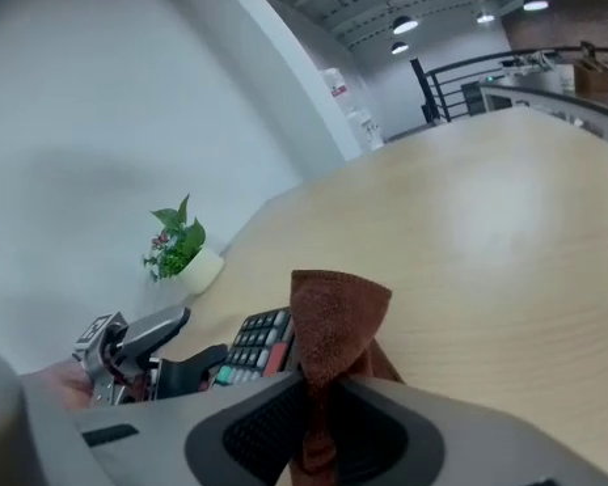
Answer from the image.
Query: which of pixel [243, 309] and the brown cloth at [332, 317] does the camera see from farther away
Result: I think pixel [243, 309].
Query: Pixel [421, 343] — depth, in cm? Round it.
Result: 12 centimetres or so.
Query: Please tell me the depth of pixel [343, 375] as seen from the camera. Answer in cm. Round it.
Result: It's 8 centimetres away.
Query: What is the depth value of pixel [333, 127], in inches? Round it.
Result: Somewhere near 46 inches.
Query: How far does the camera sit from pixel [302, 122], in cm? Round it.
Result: 111 centimetres or so.
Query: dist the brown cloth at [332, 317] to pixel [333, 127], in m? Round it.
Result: Approximately 1.33 metres.
